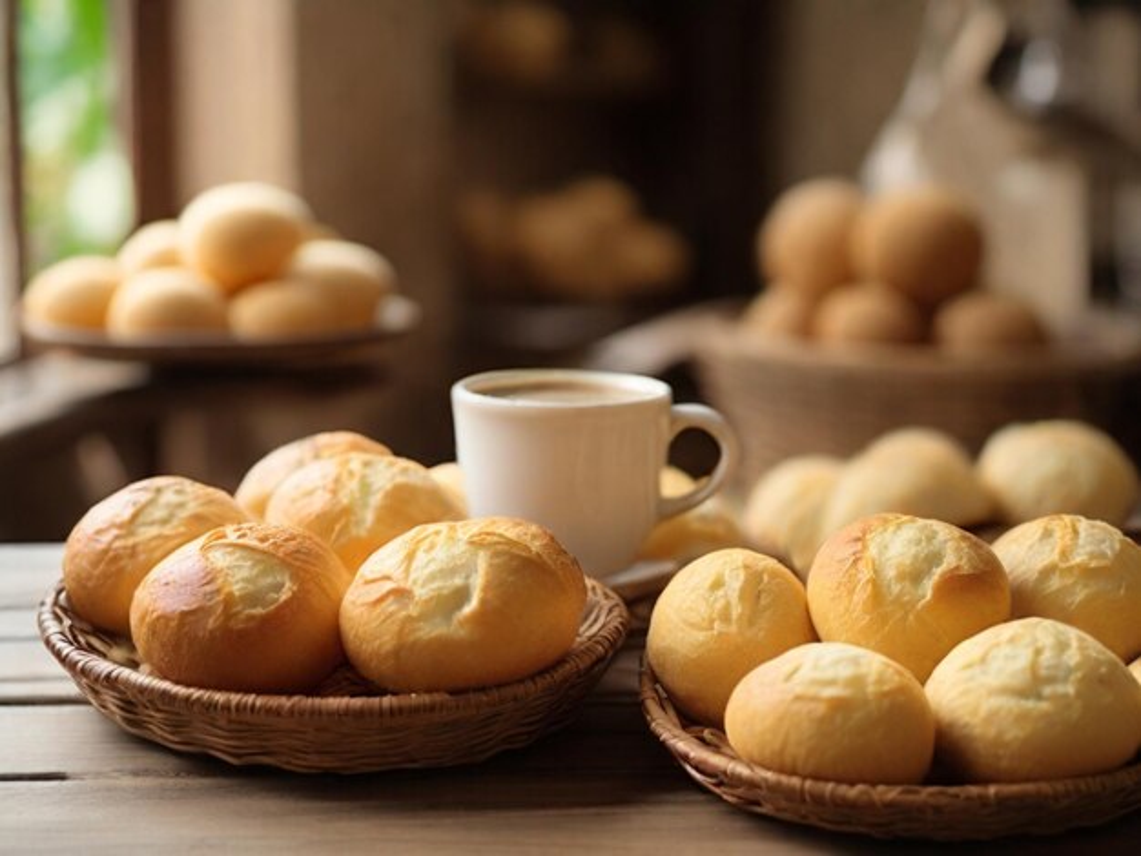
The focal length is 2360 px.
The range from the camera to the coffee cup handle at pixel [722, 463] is 890mm.
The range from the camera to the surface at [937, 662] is 701mm.
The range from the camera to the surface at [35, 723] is 754mm.
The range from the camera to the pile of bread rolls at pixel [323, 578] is 720mm.
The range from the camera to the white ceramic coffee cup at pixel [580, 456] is 834mm.
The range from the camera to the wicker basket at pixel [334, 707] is 681mm.
